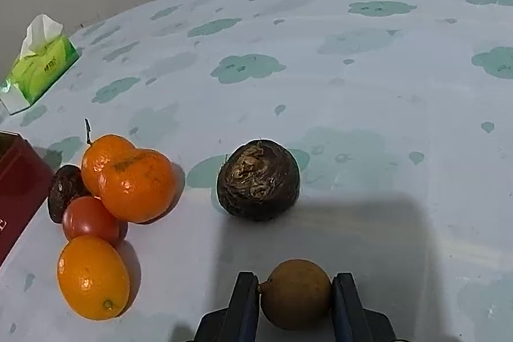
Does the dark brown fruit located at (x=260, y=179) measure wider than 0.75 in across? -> Yes.
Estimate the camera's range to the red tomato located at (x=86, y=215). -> ~6 in.
